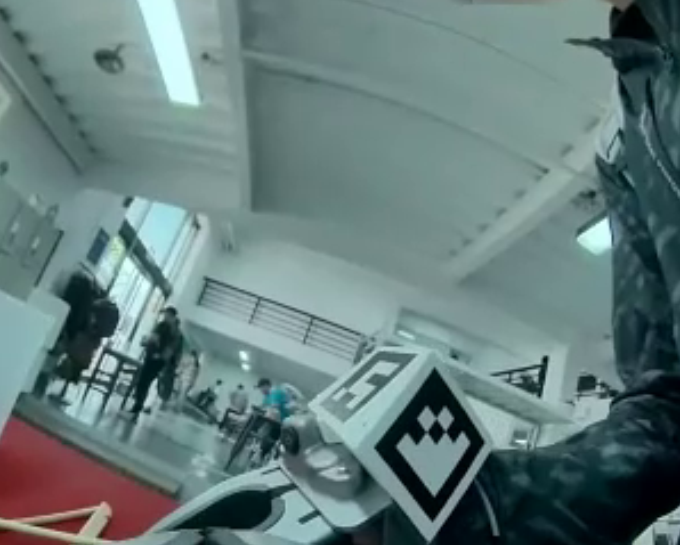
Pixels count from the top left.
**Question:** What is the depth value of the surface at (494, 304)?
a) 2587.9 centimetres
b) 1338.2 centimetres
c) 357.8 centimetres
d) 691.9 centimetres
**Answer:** c

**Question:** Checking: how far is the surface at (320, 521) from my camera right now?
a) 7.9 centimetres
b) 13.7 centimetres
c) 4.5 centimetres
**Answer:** b

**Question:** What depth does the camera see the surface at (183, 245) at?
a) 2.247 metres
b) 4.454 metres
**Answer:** b

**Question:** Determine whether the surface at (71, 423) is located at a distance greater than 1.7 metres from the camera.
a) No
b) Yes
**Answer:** b

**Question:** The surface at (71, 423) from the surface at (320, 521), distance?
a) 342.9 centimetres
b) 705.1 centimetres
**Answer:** a

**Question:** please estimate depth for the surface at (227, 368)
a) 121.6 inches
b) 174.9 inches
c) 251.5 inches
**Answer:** b

